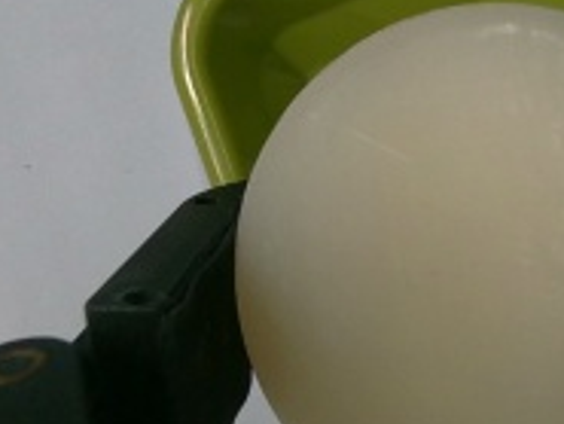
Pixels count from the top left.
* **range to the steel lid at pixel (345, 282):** steel lid not found
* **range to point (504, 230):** 6 centimetres
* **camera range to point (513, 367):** 6 centimetres
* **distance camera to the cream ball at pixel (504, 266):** 6 centimetres
